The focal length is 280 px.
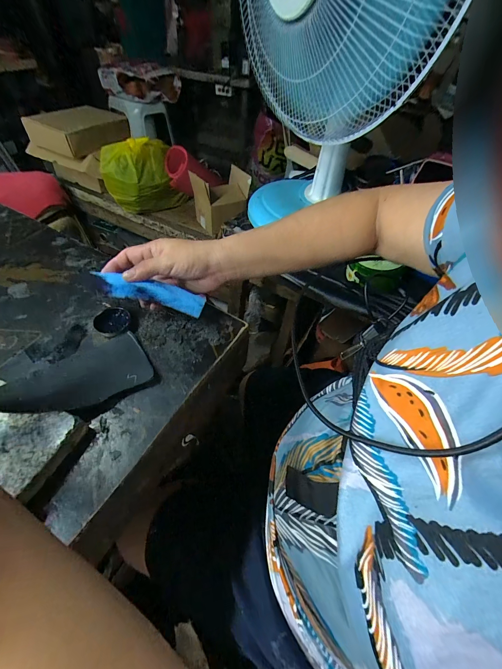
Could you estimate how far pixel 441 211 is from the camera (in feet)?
0.814

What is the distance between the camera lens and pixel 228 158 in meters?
2.087

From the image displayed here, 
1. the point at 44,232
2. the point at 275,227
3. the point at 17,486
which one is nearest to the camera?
the point at 17,486

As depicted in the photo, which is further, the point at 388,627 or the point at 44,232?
the point at 44,232

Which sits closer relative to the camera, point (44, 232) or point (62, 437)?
point (62, 437)

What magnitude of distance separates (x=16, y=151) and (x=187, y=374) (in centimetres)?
271.0

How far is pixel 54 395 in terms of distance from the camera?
0.267 metres

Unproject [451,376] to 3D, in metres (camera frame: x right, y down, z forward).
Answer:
(0.143, 0.030, 0.203)

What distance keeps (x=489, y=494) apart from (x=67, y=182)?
59.79 inches

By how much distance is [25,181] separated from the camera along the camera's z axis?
3.499 feet

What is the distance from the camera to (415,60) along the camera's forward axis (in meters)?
0.347

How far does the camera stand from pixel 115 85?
1.579 meters

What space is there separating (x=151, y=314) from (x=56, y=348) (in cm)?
11.0

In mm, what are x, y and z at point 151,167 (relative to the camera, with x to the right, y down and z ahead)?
(-322, -539, 913)

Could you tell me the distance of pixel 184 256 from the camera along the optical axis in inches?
12.65

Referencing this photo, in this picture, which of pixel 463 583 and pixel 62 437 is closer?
pixel 463 583

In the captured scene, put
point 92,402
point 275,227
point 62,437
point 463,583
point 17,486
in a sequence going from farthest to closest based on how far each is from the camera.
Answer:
point 275,227 → point 92,402 → point 62,437 → point 17,486 → point 463,583

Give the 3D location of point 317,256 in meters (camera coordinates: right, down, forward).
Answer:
(0.084, -0.099, 0.357)

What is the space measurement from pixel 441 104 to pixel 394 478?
1646 millimetres

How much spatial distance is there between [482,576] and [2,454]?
32.8 centimetres

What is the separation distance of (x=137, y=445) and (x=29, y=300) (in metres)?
0.259

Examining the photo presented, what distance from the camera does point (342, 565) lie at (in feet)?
0.663

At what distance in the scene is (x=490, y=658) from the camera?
11.3 cm
